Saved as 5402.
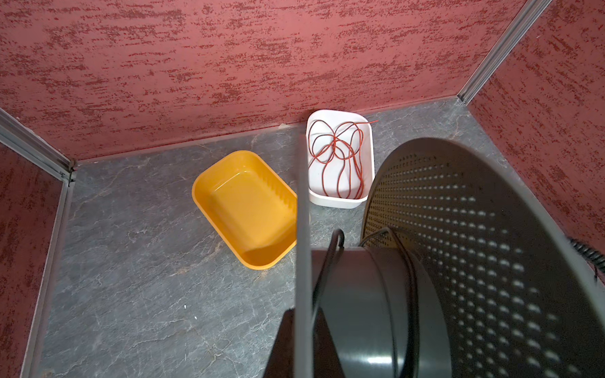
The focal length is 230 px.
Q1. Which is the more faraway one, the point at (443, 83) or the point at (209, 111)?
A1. The point at (443, 83)

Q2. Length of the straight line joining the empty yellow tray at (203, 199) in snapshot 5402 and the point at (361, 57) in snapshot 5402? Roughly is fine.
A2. 19 inches

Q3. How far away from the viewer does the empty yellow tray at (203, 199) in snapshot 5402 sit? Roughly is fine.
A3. 20 inches

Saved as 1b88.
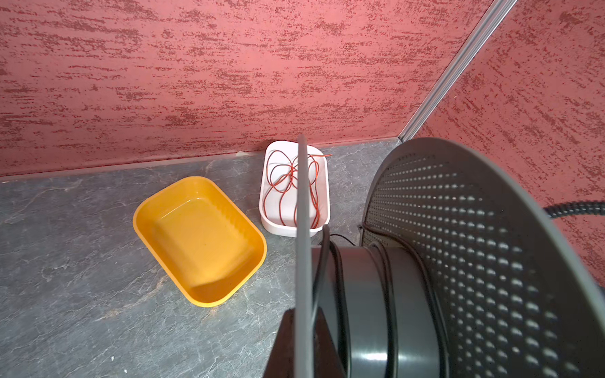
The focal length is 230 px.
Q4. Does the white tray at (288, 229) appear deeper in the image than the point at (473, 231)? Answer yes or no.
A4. Yes

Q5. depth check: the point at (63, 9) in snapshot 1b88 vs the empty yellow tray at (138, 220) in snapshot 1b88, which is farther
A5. The empty yellow tray at (138, 220) in snapshot 1b88

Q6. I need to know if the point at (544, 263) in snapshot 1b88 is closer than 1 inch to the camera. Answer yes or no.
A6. No

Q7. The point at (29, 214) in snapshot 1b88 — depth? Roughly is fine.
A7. 18 inches

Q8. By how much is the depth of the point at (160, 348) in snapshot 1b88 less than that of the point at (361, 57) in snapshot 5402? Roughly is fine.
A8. 7 inches

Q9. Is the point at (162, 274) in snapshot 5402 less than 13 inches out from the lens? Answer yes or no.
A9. No

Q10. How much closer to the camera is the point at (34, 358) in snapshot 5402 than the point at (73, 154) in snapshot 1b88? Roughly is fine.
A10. 4 inches

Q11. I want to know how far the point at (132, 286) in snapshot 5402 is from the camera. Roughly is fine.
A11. 18 inches

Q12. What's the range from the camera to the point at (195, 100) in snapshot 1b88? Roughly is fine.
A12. 20 inches

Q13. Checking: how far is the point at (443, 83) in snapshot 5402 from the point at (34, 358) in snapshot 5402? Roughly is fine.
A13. 44 inches

